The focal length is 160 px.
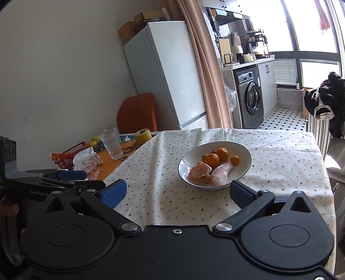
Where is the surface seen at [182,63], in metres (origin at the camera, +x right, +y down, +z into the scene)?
(0.047, -0.615, 1.157)

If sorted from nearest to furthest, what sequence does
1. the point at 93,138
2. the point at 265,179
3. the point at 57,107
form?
the point at 265,179
the point at 93,138
the point at 57,107

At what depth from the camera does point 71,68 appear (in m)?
1.077

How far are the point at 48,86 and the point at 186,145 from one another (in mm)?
1268

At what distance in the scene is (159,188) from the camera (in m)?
0.437

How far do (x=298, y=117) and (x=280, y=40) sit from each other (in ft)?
4.359

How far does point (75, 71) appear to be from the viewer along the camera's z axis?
1103 mm

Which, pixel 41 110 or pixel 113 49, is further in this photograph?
pixel 113 49

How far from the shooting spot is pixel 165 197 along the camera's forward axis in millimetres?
404

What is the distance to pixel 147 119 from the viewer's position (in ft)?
4.205

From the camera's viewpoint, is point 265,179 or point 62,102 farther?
point 62,102

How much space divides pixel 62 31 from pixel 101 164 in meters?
1.317

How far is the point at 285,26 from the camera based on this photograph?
5.236ft

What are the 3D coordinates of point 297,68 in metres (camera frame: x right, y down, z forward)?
(1.940, -1.199, 1.838)

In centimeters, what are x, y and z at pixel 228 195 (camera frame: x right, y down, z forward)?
(12.1, 12.5, 34.8)

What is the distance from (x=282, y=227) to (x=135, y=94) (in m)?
1.620

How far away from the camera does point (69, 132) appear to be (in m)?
1.175

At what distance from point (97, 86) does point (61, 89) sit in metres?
0.340

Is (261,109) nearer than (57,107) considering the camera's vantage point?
No

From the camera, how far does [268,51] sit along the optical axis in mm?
2078

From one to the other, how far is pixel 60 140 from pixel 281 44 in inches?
127.83

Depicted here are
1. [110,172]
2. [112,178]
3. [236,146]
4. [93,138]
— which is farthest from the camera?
[93,138]

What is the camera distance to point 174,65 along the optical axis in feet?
3.661
